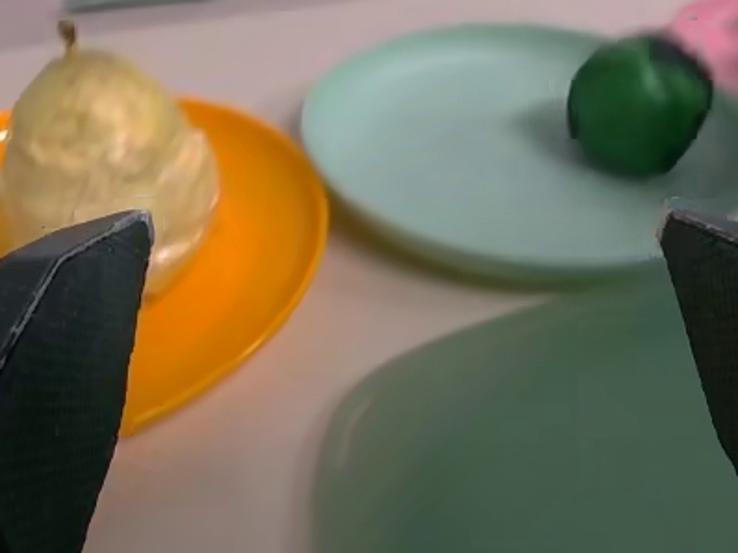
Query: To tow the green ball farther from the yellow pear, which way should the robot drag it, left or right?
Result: right
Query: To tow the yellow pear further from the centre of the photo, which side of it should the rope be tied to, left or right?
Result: left
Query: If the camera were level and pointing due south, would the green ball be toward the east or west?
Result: west
